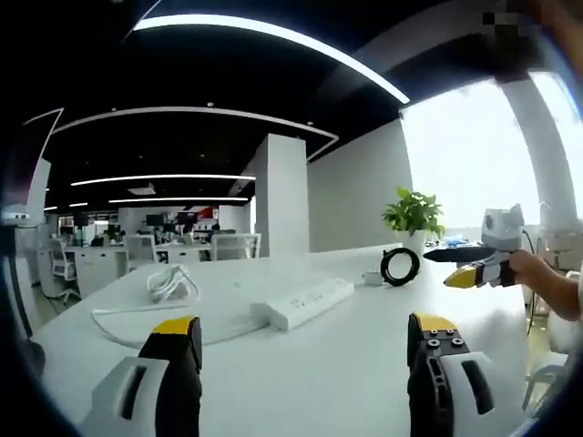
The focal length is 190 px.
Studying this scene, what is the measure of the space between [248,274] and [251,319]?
36.3cm

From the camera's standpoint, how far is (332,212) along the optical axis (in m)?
3.478

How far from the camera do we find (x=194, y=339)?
78mm

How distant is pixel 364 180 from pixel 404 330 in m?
2.889

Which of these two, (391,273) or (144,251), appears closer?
(391,273)

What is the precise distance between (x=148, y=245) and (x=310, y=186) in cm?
324.8

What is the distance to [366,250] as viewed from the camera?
1.150m

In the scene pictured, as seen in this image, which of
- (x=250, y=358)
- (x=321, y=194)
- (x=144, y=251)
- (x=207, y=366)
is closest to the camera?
(x=207, y=366)

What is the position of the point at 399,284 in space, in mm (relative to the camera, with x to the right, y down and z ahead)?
(235, 133, 401)

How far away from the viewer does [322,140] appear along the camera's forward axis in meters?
3.421

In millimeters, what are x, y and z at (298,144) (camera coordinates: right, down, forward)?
(-32, -1478, 3161)

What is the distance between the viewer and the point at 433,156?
1.859 meters

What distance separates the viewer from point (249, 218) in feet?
16.898

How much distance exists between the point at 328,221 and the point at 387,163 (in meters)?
1.562

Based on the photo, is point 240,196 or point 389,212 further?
point 240,196

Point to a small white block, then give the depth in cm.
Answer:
(371, 278), 45.1 cm

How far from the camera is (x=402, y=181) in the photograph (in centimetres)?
226.2

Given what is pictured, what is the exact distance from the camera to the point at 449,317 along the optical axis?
0.666 feet
